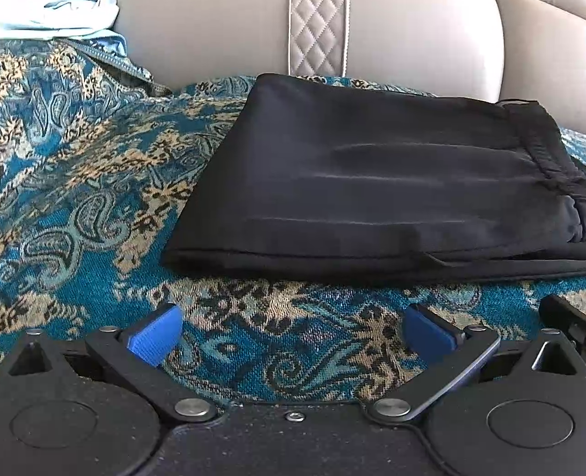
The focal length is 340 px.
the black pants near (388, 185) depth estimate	187 mm
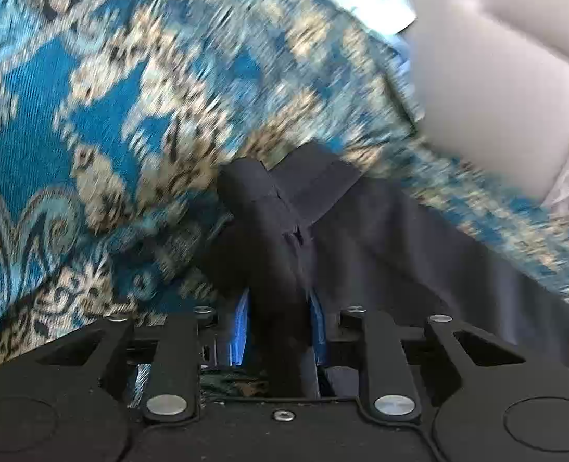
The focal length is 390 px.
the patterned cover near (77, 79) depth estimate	155 mm
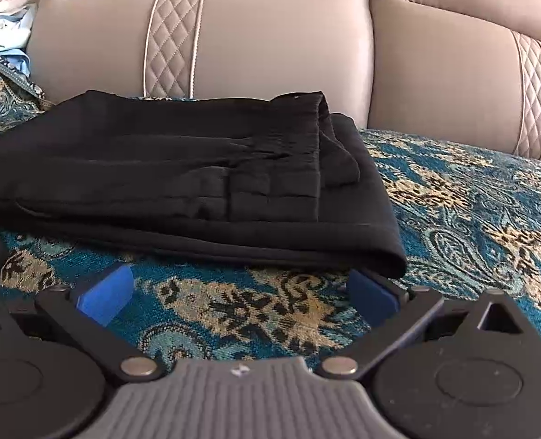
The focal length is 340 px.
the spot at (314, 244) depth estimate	159 mm
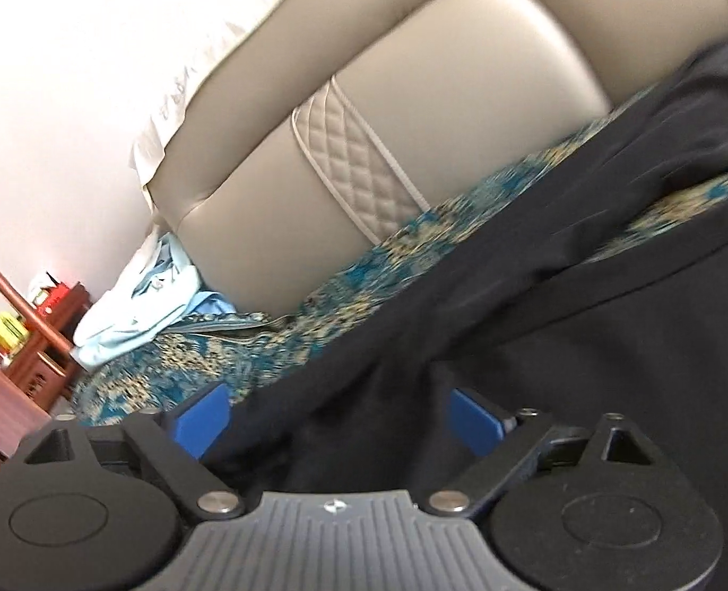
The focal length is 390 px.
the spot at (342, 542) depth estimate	49 mm
